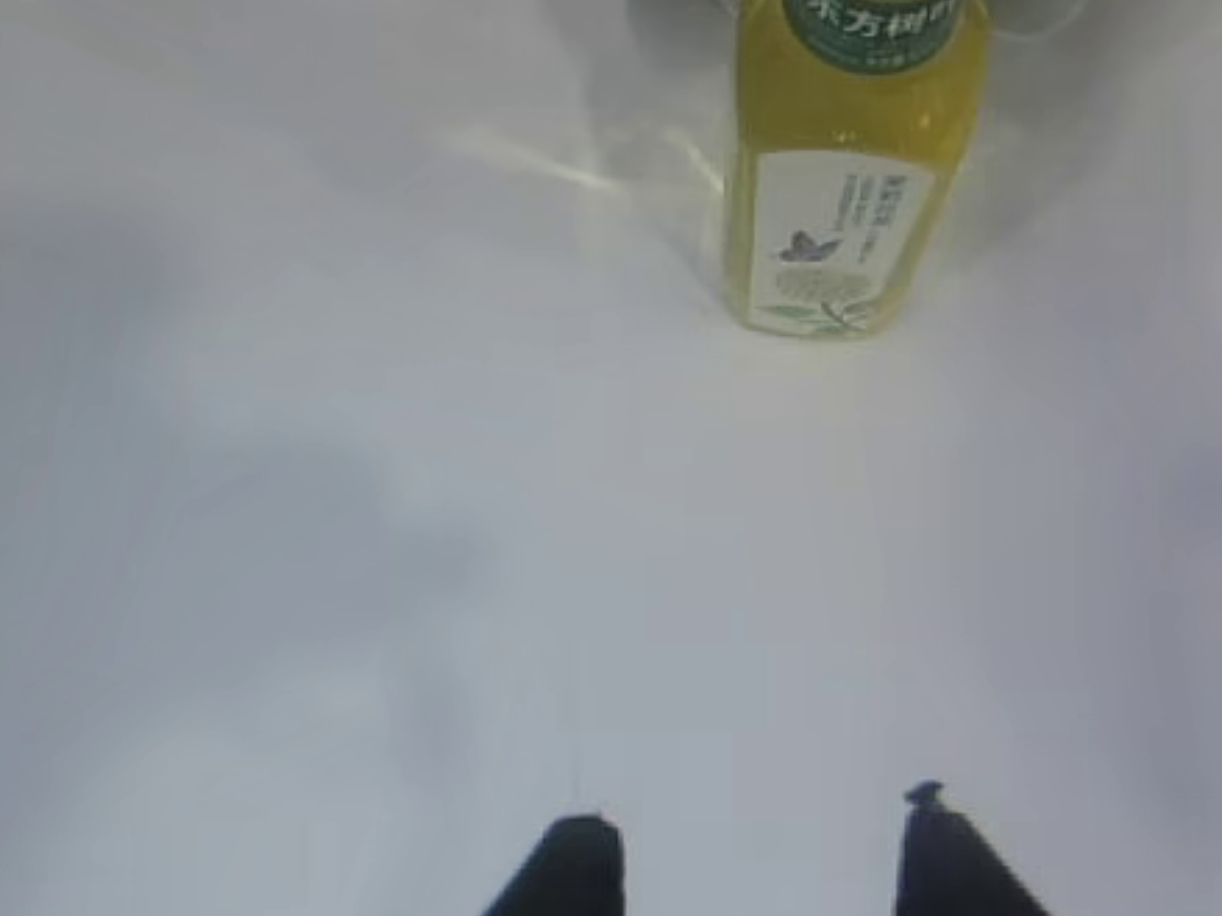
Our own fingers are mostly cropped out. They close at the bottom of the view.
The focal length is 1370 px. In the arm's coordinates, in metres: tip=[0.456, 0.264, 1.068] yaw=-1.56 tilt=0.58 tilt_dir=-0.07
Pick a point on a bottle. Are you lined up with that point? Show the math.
Bottle: at (855, 137)
Where the gripper would land: (690, 863)
Gap right in the picture ≈ 0.035 m
Gap up in the picture ≈ 0.170 m
Picture right, in the arm's axes = (cos(yaw), sin(yaw)) = (cos(-1.56), sin(-1.56)) = (0.011, -1.000)
Picture up, in the arm's axes = (-sin(yaw), cos(yaw)) = (1.000, 0.011)
Move = gap right × picture right + gap up × picture up = 0.035 × (0.011, -1.000) + 0.170 × (1.000, 0.011) = (0.170, -0.033) m
New position = tip + move = (0.456, 0.264) + (0.170, -0.033) = (0.626, 0.231) m
Distance to move = √(0.170² + (-0.033)²) = 0.173 m
Lined up (within 0.02 m)? 0.173 ≥ 0.02, so no
